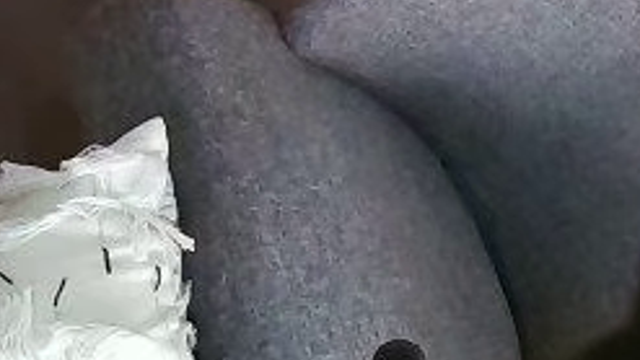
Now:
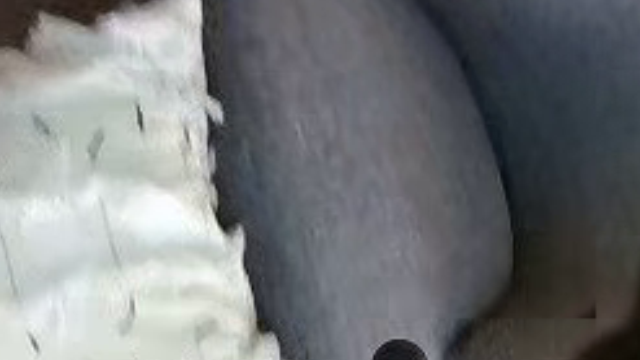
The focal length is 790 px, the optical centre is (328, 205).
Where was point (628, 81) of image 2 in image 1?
[613, 171]
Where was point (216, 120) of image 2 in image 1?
[189, 252]
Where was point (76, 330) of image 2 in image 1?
out of view
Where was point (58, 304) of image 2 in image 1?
out of view
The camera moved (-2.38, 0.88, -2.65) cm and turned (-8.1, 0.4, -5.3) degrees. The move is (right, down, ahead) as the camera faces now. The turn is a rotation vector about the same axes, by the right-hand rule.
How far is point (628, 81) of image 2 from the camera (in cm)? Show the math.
In image 1: (613, 171)
Lens distortion: small
With the camera's turn undone = (613, 171) rotated by (8.1, -0.4, 5.3) degrees = (618, 85)
Disparity in x = 618 − 628 = -10 px
Pixels from centre = 618 − 328 = 290 px
Depth = (focal length × move right − pixels from centre × move ahead) / disparity = (790 × (-2.38) − 290 × (-2.65)) / (-10) = (-1880.2 − (-768.5)) / (-10) = -1111.7 / (-10) = 111.2 cm
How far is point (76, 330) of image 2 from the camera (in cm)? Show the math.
In image 1: out of view, so can't triangulate
Depth by eye ≈ 59.9 cm
